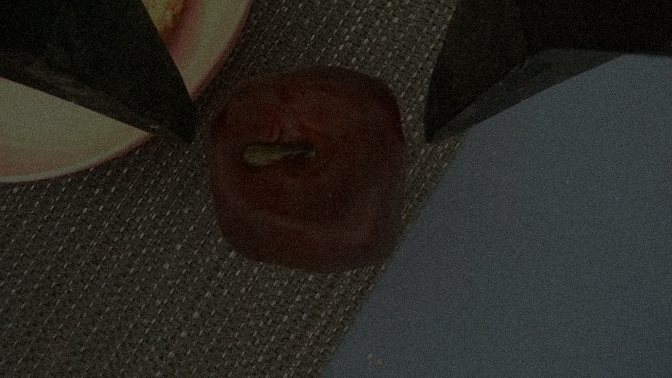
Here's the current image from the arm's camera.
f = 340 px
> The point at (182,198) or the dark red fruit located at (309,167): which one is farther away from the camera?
The point at (182,198)
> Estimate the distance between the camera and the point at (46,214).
~155 millimetres
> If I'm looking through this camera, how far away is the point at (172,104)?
~99 millimetres
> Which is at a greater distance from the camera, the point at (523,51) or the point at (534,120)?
The point at (534,120)
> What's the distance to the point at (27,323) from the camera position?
~152 millimetres
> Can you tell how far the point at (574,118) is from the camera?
~135 millimetres
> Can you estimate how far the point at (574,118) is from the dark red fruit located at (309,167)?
~116 millimetres
